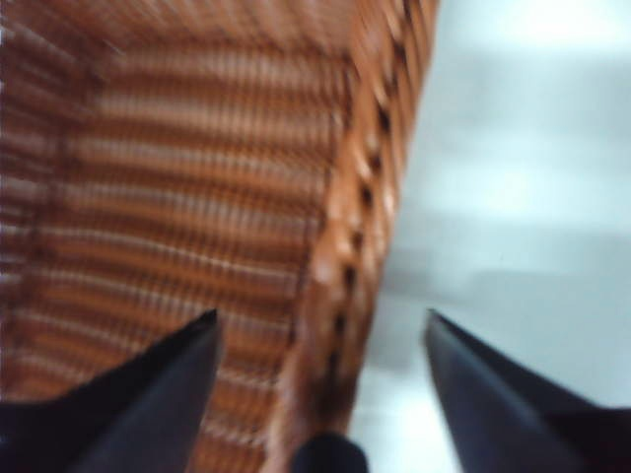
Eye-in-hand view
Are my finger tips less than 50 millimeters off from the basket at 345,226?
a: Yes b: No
a: Yes
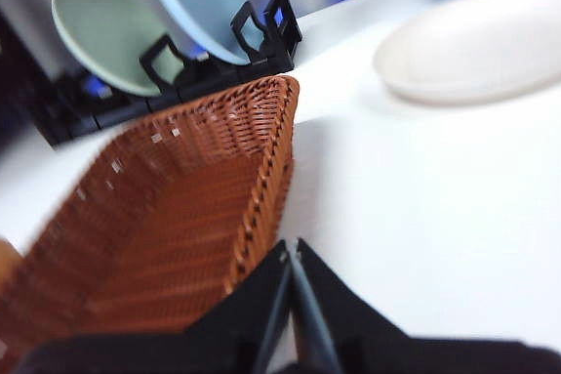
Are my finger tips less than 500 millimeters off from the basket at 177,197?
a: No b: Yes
b: Yes
